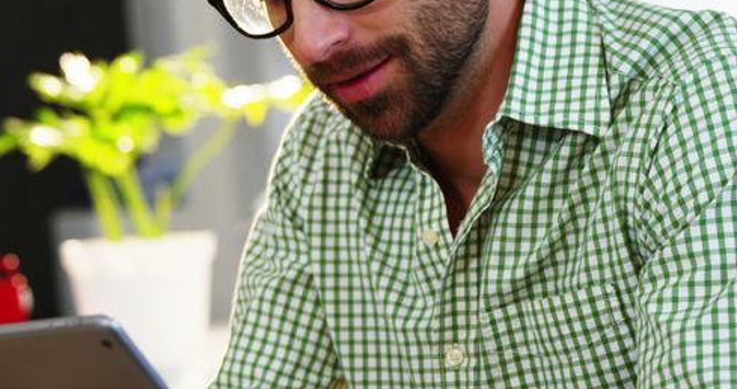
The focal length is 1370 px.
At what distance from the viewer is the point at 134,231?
4.95 m

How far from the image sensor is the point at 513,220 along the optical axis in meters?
1.35

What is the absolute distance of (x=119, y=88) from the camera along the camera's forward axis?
11.1 feet

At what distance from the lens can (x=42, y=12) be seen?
16.6 ft

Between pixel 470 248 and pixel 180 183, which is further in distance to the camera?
pixel 180 183

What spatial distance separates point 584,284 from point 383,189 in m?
0.31

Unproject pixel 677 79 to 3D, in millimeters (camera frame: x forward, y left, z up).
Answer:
(1244, -282, 105)

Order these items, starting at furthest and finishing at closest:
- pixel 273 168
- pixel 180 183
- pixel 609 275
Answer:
pixel 180 183 > pixel 273 168 > pixel 609 275

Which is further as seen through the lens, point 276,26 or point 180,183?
point 180,183

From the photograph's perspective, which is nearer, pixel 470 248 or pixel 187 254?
pixel 470 248

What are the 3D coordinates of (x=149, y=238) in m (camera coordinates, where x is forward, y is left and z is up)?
(3.36, 0.54, -0.11)

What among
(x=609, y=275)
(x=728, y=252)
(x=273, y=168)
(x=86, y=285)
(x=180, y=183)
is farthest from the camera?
(x=180, y=183)

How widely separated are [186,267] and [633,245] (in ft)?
7.13

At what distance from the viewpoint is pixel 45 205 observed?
5.18m

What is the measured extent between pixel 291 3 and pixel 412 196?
0.27 meters

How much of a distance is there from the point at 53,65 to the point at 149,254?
1999 mm

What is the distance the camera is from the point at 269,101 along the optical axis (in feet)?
11.2

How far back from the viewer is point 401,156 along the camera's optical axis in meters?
1.54

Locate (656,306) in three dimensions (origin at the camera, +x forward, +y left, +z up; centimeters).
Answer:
(112, -24, -9)

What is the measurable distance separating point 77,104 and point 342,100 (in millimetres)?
2418

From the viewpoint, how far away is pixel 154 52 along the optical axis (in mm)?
4998

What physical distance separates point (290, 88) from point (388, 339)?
2024 millimetres

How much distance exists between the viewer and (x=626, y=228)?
4.19 feet
